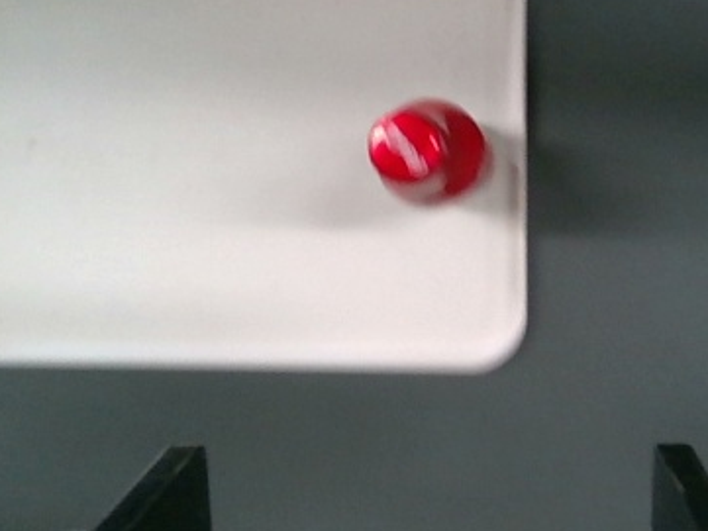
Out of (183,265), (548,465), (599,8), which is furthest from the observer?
(183,265)

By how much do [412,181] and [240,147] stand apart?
0.430 feet

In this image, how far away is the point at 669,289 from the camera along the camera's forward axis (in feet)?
1.386

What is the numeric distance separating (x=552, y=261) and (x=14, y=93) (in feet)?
1.118

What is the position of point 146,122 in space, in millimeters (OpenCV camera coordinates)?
(-123, -87, 472)

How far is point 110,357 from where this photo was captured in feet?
1.605

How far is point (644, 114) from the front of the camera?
0.415 m

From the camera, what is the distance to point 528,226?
1.425ft

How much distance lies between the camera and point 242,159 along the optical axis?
0.462 metres

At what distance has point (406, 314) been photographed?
1.485 feet

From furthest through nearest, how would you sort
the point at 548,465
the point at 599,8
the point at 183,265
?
the point at 183,265, the point at 548,465, the point at 599,8

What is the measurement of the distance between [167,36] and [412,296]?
0.705ft

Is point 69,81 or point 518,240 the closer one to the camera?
point 518,240

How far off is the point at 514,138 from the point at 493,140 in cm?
1.3

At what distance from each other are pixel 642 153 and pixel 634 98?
3.2 cm

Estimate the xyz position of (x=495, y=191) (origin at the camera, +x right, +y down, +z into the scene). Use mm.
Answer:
(83, -44, 435)

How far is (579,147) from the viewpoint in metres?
0.424

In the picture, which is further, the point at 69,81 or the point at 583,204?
the point at 69,81

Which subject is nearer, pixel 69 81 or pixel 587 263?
pixel 587 263

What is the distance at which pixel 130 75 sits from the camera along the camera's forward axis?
0.471 meters

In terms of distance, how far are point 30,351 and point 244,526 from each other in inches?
6.62

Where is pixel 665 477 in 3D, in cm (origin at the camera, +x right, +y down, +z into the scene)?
(5.2, 3.6, 12.3)

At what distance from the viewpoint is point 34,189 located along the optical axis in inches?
19.25
